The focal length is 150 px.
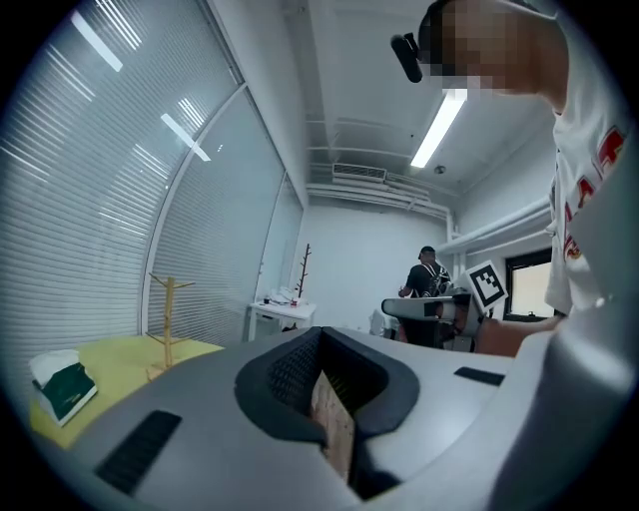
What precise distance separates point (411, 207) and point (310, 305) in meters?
2.454

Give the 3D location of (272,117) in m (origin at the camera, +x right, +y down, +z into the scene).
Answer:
(-0.460, -1.322, 1.122)

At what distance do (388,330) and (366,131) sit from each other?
122.08 inches

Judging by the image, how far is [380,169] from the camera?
2.087 m

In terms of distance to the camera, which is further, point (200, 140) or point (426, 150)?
point (426, 150)

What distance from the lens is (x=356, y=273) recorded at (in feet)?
8.468

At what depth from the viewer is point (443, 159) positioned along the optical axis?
178.8cm

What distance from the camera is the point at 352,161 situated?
254.7 centimetres

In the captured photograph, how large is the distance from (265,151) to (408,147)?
2224 millimetres

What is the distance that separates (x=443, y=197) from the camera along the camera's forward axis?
246.5 centimetres

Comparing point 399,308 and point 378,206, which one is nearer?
point 399,308

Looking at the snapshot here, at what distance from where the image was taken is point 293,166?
186.1 cm

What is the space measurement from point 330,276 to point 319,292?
34.5 cm

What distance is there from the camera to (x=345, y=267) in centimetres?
260.6

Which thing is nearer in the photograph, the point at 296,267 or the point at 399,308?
the point at 399,308

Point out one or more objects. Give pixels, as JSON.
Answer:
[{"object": "mug tree", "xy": [166, 320]}]

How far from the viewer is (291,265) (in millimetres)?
2451

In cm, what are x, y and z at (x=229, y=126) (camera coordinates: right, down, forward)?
(-61.6, -86.9, 74.7)
